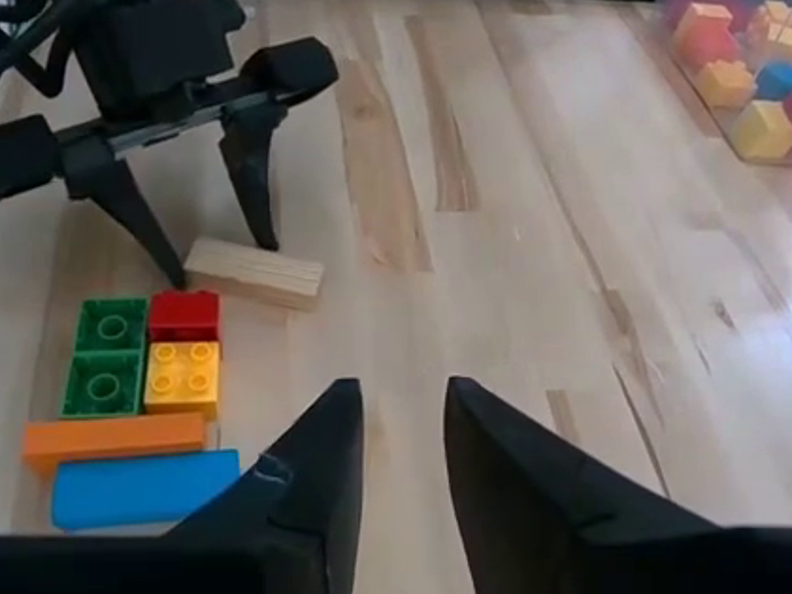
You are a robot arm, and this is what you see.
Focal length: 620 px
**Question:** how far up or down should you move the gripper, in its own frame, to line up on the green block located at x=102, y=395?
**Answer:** The TCP, moving up or down in the gripper's own frame to center on the green block located at x=102, y=395, needs to go 0.079 meters down.

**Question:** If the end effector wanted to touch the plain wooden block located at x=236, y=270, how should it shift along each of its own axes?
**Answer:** You'd move 0.075 meters to the left, 0.042 meters down and 0.218 meters forward.

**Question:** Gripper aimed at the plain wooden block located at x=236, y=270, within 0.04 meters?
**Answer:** No.

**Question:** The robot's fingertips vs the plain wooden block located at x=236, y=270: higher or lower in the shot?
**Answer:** The robot's fingertips are lower in the shot.

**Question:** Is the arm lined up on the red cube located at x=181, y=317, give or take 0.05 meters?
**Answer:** No.

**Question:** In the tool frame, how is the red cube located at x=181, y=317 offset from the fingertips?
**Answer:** Using the gripper's own axes, the move from the fingertips to the red cube located at x=181, y=317 is 0.092 meters to the left, 0.050 meters down and 0.170 meters forward.

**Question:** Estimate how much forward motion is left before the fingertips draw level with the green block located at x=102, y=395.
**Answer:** Estimated 0.148 meters.

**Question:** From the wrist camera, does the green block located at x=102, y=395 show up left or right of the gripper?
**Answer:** Left, I think.

